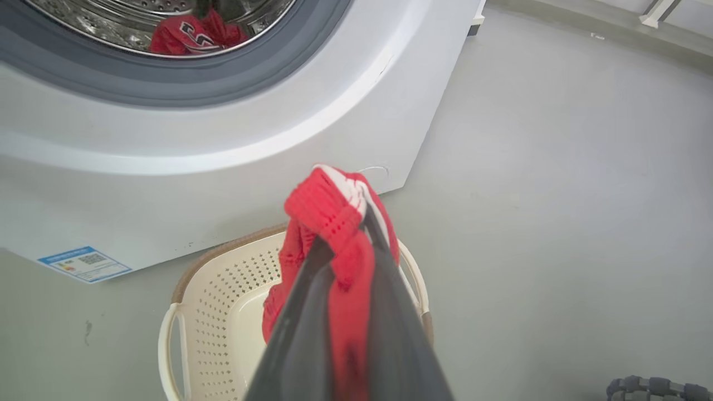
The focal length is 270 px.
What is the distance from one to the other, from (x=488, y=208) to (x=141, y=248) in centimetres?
66.9

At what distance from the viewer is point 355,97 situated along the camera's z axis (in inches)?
13.51

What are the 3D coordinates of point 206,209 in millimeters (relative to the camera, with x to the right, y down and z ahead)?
(-218, 24, 402)

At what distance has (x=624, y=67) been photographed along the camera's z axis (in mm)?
1037

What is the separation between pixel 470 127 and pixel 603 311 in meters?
0.52

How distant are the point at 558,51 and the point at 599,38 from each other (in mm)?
322

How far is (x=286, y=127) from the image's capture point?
1.168ft

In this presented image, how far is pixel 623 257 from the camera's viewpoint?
0.56 metres

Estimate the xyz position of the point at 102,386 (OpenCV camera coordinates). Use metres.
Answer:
(-0.385, 0.294, 0.390)

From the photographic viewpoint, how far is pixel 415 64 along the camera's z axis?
332 mm

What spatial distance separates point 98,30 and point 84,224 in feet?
0.76

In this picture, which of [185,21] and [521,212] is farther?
[521,212]

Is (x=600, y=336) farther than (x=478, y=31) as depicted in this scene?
No

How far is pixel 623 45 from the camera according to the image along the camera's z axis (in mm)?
1147

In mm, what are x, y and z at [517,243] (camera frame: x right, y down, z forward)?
(343, 105, 570)

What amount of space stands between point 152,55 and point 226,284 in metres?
0.33

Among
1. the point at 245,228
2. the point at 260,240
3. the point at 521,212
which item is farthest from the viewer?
the point at 521,212

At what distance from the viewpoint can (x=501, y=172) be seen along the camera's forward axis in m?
0.68

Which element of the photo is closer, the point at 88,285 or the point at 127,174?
the point at 127,174

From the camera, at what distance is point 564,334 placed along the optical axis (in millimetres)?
472

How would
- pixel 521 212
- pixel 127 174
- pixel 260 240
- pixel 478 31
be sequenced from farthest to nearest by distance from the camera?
pixel 478 31 > pixel 521 212 > pixel 260 240 > pixel 127 174

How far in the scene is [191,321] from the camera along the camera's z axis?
1.137 ft

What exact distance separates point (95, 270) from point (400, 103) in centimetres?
53.5
